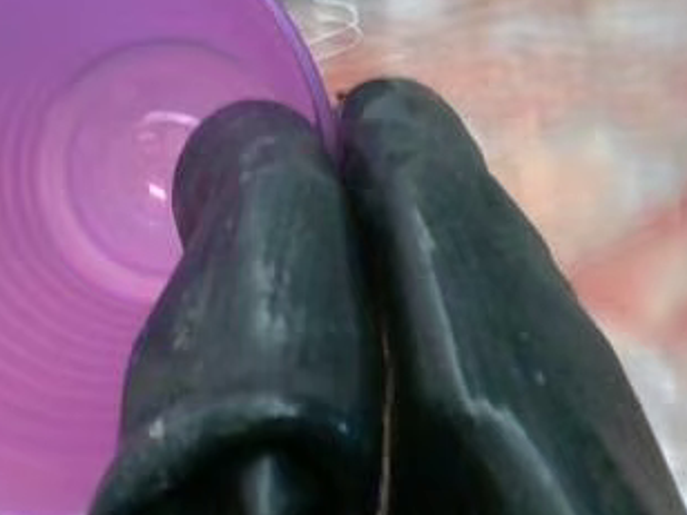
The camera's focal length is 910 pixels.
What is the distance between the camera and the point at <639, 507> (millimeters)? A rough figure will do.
Approximately 70 mm
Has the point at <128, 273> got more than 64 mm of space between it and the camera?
Yes
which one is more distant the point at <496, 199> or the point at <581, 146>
The point at <581, 146>
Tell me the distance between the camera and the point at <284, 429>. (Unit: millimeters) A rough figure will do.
Approximately 66 mm
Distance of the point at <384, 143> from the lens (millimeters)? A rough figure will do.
Approximately 83 mm
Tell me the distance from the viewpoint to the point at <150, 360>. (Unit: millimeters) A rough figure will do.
Approximately 69 mm
